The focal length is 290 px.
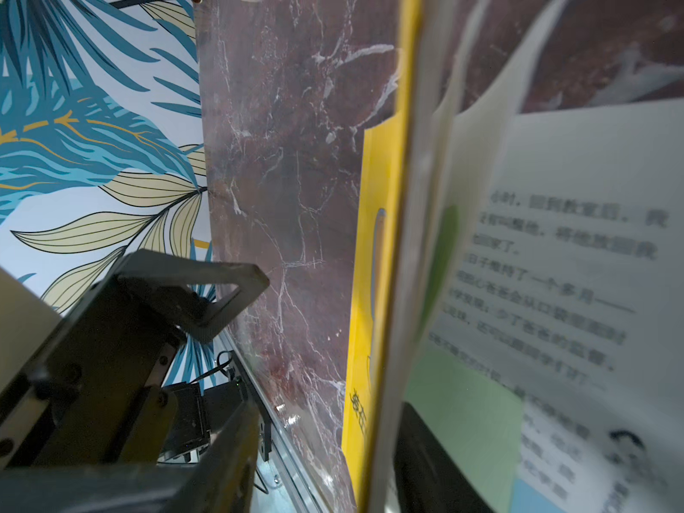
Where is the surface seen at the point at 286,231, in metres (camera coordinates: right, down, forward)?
(-0.058, -0.024, 0.291)

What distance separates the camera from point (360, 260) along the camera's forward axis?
196 millimetres

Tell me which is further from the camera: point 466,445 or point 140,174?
point 140,174

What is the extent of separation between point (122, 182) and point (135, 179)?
0.084 ft

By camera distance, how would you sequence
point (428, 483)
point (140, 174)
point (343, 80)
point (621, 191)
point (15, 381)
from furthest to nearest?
point (140, 174)
point (343, 80)
point (15, 381)
point (621, 191)
point (428, 483)

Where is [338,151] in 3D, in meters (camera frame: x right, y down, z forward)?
(-0.003, -0.069, 0.202)

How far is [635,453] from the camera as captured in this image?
0.09 metres

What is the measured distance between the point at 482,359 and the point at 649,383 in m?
0.05

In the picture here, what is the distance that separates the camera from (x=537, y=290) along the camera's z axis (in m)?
0.11

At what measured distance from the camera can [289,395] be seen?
1.109 ft

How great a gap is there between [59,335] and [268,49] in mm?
276

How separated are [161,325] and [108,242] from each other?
1.812 ft

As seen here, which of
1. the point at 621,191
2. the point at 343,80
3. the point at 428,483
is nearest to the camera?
the point at 428,483

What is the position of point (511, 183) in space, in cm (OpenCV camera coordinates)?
(6.2, -2.5, 11.1)

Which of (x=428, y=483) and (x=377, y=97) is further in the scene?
(x=377, y=97)

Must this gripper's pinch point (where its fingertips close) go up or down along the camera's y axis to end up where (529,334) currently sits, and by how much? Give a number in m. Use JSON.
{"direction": "up", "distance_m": 0.022}

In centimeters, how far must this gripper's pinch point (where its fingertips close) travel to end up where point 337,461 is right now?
20.0

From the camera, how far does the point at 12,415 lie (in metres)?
0.11

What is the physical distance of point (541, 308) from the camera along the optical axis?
0.11 m

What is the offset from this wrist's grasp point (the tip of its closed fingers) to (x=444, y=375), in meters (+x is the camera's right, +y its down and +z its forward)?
(0.056, 0.005, 0.050)

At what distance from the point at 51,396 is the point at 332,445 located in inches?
8.28

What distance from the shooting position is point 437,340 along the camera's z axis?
0.482ft

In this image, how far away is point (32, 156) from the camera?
480 mm

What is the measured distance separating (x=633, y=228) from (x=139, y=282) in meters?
0.20

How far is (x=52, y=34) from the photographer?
1.534 ft

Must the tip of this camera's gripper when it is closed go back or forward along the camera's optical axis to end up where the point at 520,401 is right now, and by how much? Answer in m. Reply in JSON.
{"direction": "forward", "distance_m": 0.023}

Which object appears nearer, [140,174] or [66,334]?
[66,334]
